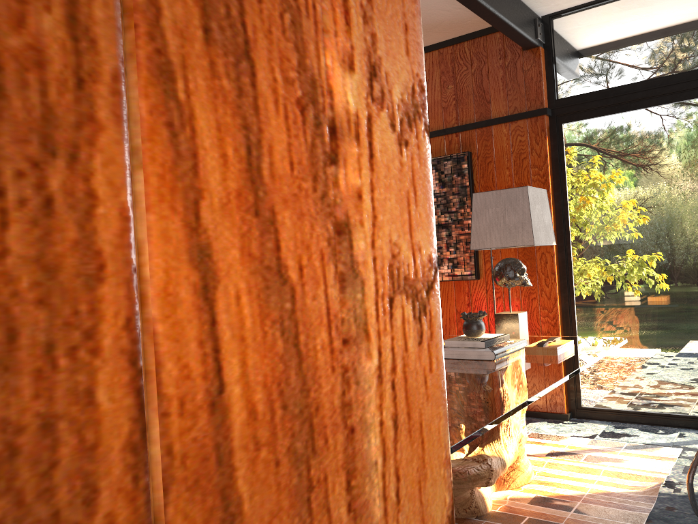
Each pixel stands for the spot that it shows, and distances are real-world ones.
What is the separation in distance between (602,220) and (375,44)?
12.5 feet

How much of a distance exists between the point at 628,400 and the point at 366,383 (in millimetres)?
3923

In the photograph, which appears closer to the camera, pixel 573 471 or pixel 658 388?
pixel 573 471

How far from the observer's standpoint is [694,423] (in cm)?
345

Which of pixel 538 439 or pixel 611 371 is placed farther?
pixel 611 371

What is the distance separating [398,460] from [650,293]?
3.78 metres

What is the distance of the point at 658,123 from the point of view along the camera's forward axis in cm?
352

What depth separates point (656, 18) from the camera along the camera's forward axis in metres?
3.51

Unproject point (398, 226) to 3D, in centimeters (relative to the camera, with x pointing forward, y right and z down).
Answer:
(24, 2, -1)

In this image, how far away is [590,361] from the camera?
2276mm

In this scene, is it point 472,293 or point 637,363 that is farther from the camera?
point 472,293

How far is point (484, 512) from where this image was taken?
246cm

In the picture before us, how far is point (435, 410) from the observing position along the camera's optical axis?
0.84ft

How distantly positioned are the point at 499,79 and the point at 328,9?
4071 mm

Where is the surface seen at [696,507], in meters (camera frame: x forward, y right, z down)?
(2.17, 1.25, 0.88)

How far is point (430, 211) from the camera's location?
0.86ft

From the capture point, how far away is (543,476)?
2854mm

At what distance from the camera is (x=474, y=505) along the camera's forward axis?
241 cm

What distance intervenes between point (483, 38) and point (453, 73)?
0.29 metres

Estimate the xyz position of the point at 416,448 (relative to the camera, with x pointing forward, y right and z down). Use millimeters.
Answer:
(240, 27, 74)

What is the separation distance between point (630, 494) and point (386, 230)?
2.82 meters

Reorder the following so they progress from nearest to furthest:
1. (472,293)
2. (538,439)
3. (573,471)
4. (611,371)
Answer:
(573,471)
(538,439)
(611,371)
(472,293)

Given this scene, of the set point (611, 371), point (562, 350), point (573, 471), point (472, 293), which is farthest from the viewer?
point (472, 293)
